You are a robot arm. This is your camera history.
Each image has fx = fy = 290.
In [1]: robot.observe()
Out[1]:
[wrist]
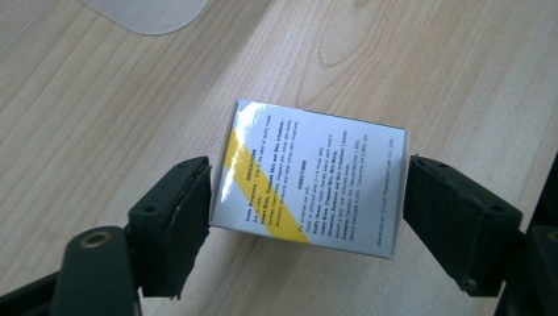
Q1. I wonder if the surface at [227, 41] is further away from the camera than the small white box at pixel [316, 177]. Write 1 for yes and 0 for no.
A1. 1

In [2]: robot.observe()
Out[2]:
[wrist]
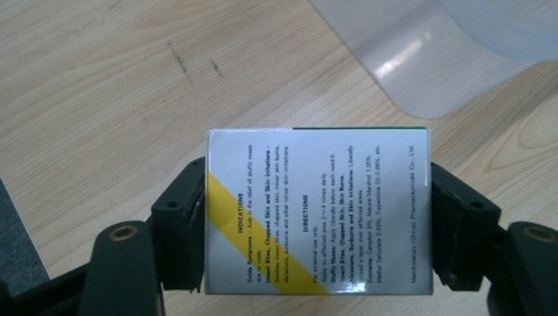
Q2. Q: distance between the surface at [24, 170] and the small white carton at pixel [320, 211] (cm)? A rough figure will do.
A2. 23 cm

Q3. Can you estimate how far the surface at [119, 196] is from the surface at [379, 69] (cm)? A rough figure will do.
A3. 21 cm

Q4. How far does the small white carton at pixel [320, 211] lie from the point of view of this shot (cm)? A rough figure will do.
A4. 8 cm

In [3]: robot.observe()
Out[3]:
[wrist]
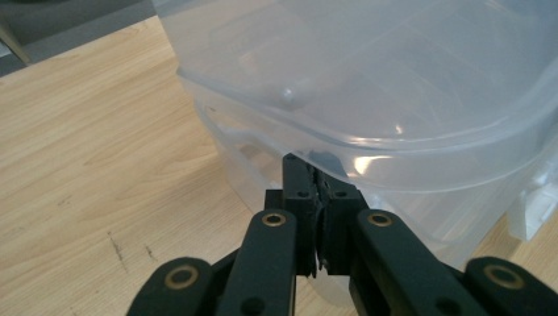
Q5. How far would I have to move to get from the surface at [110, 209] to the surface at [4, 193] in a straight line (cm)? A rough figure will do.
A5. 10 cm

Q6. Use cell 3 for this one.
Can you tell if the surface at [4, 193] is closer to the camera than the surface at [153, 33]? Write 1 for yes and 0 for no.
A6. 1

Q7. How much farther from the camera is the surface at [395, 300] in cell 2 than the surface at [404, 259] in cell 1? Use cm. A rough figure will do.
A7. 4 cm

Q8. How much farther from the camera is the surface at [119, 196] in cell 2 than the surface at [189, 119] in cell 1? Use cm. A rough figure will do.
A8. 5 cm

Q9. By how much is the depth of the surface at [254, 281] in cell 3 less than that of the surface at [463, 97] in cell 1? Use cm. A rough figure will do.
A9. 10 cm

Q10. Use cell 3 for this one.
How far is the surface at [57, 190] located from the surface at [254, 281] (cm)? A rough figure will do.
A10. 29 cm

